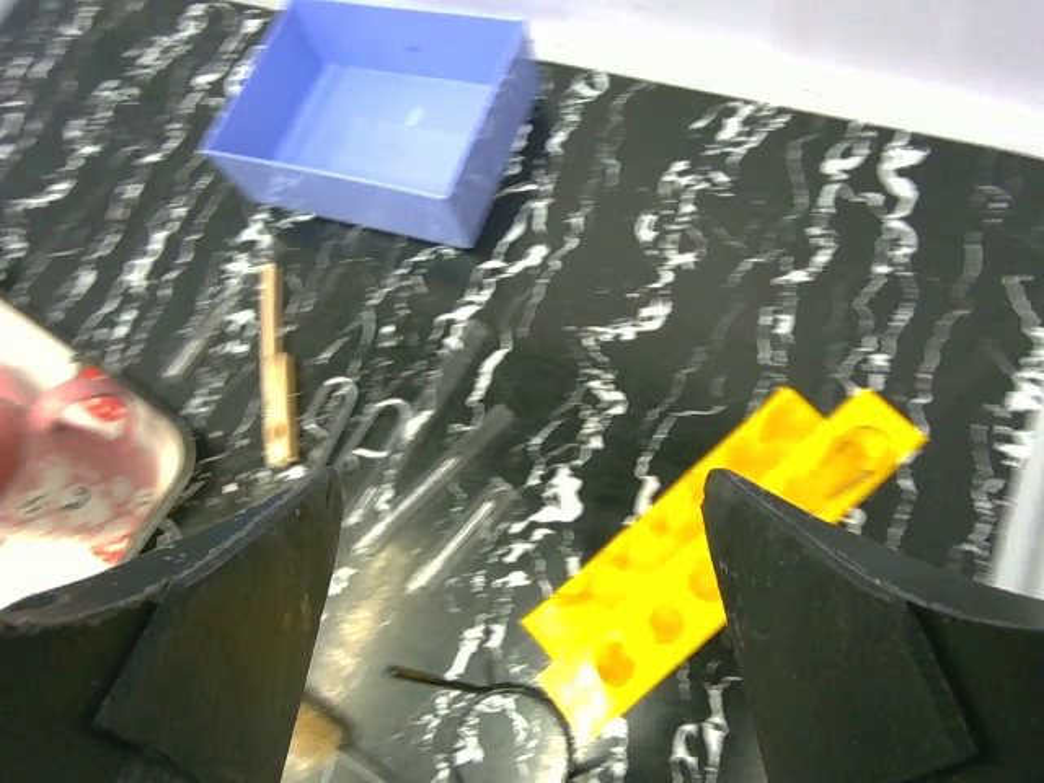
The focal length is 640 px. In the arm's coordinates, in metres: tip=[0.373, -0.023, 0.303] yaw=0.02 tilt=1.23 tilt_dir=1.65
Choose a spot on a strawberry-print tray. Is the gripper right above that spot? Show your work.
Strawberry-print tray: at (95, 464)
Going straight down, the gripper lands at: (606, 577)
Error right in the image ≈ -0.349 m
Error up in the image ≈ 0.080 m
Image right, in the arm's axes = (cos(yaw), sin(yaw)) = (cos(0.02), sin(0.02)) = (1.000, 0.020)
Image up, in the arm's axes = (-sin(yaw), cos(yaw)) = (-0.020, 1.000)
Move = error right × image right + error up × image up = -0.349 × (1.000, 0.020) + 0.080 × (-0.020, 1.000) = (-0.351, 0.073) m
New position = tip + move = (0.373, -0.023) + (-0.351, 0.073) = (0.022, 0.050) m
Length of the move = √((-0.351)² + 0.073²) = 0.359 m
Lined up (within 0.02 m)? 0.359 ≥ 0.02, so no
